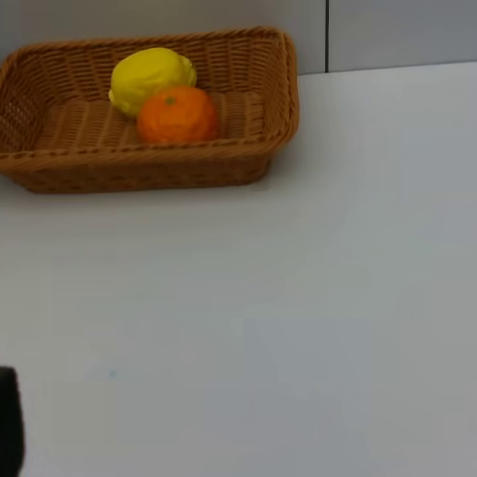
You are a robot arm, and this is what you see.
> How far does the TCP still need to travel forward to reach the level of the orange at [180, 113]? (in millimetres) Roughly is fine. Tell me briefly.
Looks like 435 mm.
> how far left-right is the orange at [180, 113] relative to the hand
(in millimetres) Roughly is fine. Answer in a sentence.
My estimate is 58 mm left.
